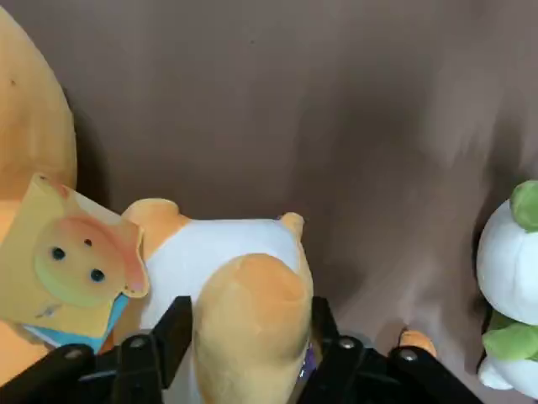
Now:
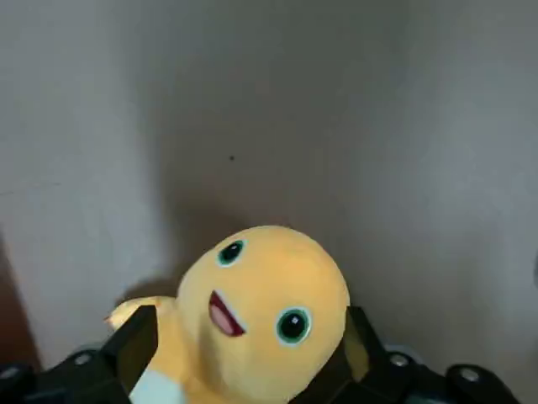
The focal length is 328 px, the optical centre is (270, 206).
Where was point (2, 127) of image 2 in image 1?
out of view
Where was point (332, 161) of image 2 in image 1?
[180, 148]
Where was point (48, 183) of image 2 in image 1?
out of view
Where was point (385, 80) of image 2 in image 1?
[262, 88]
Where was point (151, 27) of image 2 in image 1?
out of view
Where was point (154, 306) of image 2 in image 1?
on the gripper
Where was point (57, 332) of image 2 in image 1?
out of view
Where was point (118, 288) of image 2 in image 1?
out of view
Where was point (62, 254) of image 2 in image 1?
out of view
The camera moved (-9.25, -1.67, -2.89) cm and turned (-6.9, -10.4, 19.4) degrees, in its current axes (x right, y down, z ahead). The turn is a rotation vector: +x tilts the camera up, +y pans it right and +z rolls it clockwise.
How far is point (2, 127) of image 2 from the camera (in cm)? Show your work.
Same point in image 1: out of view, so can't triangulate
Depth ~ 24.1 cm
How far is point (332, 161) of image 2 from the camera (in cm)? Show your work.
Same point in image 1: (180, 148)
Lens distortion: small
With the camera's turn undone = (180, 148) rotated by (6.9, 10.4, -19.4) degrees = (219, 133)
Parallax in x = 219 - 332 = -113 px
Pixels from centre = 219 - 270 = -51 px
Depth = (focal length * move right - pixels from centre * move ahead) / parallax = (328 * (-9.25) - (-51) * (-2.89)) / (-113) = (-3034 - 147.39) / (-113) = -3181.39 / (-113) = 28.2 cm
